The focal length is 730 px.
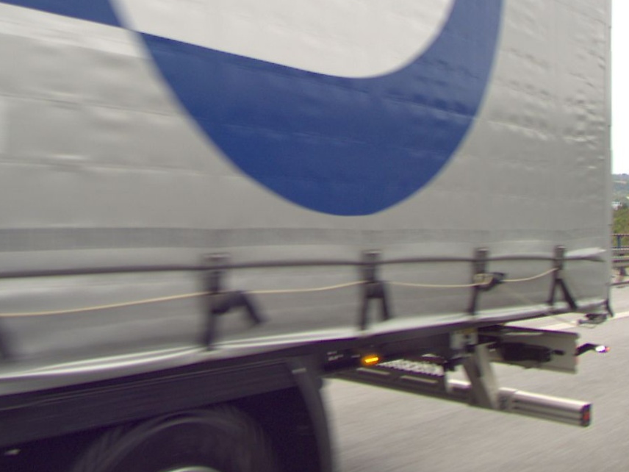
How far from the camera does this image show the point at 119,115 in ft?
5.59

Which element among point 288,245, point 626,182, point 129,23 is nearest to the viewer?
point 129,23

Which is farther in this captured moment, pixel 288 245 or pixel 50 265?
pixel 288 245

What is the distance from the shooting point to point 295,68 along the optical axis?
2.04 metres

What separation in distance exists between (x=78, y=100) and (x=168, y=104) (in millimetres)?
283

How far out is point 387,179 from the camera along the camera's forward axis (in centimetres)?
254

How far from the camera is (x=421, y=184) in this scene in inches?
111

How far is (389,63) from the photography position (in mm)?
2678

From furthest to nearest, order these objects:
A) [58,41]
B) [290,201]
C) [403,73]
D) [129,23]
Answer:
[403,73] → [290,201] → [129,23] → [58,41]

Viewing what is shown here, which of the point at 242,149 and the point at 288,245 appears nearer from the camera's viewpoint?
the point at 242,149

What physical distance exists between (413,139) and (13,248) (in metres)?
1.70

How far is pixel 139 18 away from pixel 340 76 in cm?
86

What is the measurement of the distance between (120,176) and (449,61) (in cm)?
164

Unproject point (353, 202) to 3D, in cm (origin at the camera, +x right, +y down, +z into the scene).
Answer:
(12, -10, 242)

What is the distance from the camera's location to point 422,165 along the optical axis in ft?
9.33

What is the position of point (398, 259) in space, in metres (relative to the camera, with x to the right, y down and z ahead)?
(0.29, 0.08, 2.68)

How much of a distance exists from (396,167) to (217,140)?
97 centimetres

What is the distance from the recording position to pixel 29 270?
62.9 inches

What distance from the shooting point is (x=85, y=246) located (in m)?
1.66

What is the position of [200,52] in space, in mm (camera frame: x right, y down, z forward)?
(-296, -454, 1850)

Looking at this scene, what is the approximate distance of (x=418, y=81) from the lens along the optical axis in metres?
2.78

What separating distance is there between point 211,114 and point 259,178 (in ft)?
0.80

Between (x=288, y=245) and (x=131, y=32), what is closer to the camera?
(x=131, y=32)
